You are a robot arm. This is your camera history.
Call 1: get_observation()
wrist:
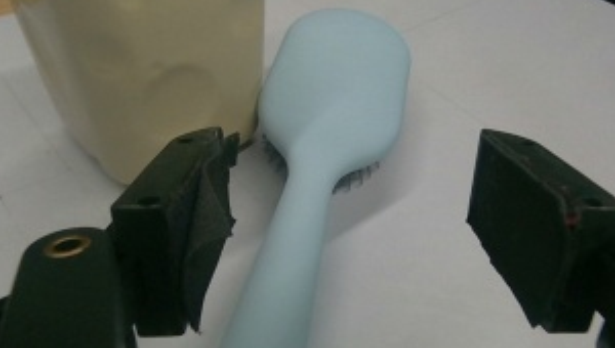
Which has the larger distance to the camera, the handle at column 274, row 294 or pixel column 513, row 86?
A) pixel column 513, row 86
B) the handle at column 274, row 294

A

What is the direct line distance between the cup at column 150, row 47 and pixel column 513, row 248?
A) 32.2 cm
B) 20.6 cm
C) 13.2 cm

C

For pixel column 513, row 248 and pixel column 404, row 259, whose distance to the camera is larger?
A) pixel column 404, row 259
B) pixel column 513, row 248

A

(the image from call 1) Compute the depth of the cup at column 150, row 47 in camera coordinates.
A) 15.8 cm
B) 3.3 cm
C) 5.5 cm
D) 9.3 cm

A

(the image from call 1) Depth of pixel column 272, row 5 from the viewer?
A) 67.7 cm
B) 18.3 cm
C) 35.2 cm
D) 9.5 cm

C

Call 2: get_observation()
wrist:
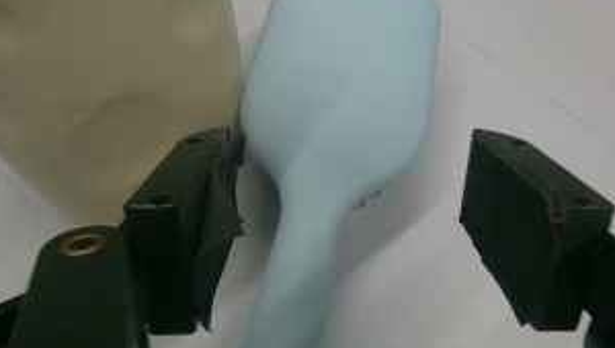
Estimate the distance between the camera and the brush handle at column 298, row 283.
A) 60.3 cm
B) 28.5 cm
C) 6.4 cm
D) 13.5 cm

D

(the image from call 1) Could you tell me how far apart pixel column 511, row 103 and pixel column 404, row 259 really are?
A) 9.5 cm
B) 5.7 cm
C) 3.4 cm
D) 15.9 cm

D

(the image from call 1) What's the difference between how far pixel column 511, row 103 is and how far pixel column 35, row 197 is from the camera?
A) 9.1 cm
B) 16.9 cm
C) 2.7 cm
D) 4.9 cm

A

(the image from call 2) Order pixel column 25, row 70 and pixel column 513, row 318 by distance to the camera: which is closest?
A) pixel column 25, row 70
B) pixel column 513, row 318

A

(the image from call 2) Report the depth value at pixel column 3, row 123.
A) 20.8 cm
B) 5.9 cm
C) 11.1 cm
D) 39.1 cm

C

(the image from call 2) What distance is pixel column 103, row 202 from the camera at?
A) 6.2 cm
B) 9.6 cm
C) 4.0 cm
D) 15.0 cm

D

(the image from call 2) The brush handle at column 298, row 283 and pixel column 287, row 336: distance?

1.6 cm

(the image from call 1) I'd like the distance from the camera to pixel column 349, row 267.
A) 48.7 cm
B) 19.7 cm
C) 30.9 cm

B

